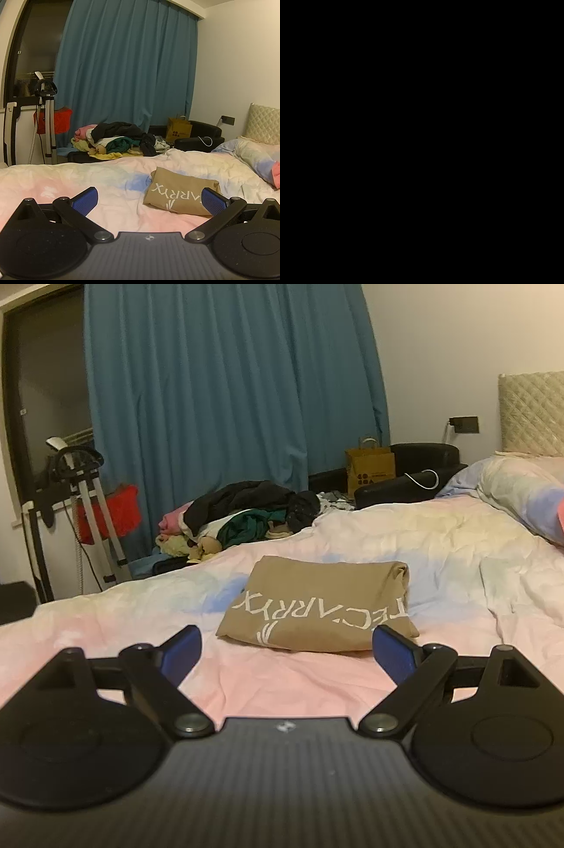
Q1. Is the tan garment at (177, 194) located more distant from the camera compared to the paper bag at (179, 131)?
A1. no

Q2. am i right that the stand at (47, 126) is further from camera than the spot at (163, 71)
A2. no

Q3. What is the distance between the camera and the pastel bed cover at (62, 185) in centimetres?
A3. 58.9

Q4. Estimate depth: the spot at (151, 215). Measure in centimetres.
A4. 49.3

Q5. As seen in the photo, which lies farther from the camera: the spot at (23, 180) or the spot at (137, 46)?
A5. spot at (137, 46)

